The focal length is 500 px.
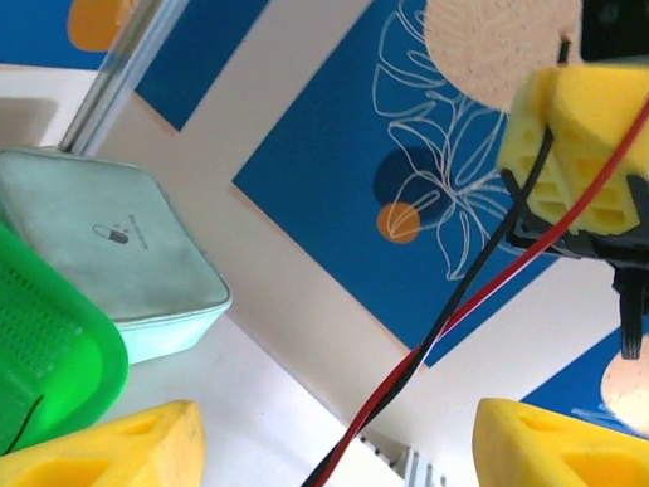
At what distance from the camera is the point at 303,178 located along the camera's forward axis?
729 millimetres

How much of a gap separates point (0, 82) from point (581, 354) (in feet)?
2.75

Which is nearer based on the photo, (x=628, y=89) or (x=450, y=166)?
(x=628, y=89)

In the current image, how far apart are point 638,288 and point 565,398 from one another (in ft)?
1.86

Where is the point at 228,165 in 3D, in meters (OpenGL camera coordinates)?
(-0.147, 0.119, -0.756)

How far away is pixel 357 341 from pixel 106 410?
44.5cm

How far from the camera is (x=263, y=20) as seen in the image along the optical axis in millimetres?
685

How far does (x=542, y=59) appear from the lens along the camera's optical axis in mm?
607

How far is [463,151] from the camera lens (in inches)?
25.99

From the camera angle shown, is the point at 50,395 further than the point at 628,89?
Yes

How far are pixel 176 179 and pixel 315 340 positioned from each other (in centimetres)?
33.7

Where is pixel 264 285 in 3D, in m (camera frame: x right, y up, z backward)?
(-0.095, -0.066, -0.791)

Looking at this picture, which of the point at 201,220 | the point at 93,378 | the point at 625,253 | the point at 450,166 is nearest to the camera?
the point at 625,253

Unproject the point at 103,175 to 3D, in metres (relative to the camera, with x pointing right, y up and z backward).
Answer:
(-0.276, 0.085, -0.619)

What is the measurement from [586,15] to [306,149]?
52.5 cm

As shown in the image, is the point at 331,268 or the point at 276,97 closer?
the point at 276,97

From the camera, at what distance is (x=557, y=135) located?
0.491ft

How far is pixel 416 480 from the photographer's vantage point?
0.75 metres

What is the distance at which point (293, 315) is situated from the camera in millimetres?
792

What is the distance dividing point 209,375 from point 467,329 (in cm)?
36.9

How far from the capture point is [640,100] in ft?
0.47

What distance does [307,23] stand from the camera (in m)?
0.67

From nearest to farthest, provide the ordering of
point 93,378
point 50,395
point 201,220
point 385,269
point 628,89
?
point 628,89
point 93,378
point 50,395
point 385,269
point 201,220
